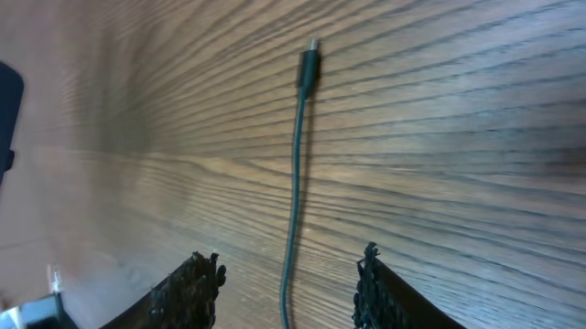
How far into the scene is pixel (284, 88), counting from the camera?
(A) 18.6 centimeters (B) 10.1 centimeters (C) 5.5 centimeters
A
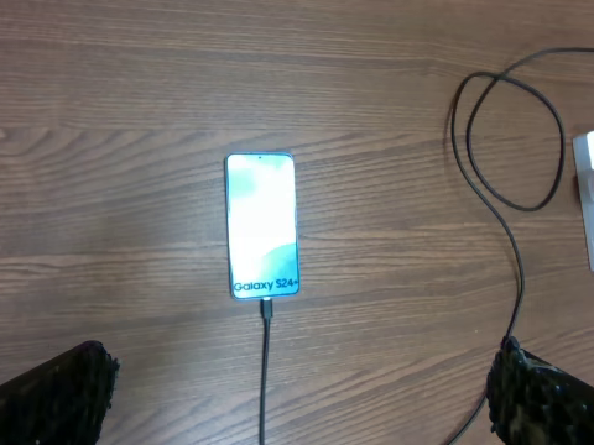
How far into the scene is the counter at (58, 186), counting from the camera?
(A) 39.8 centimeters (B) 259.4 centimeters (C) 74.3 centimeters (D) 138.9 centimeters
A
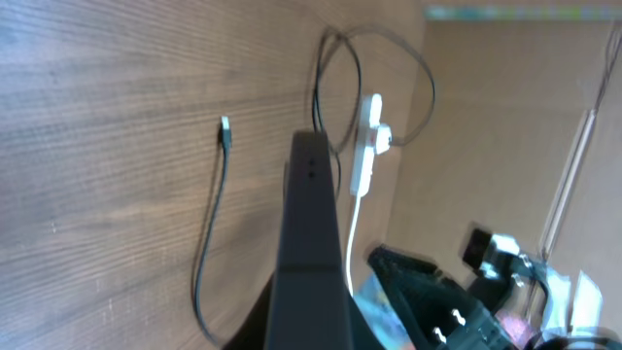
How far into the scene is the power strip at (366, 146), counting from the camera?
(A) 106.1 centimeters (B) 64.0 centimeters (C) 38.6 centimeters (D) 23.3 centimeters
B
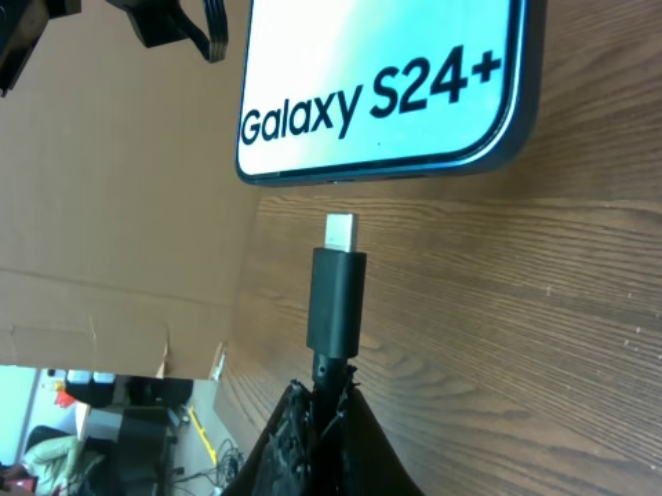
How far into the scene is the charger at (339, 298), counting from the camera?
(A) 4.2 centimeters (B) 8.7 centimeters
B
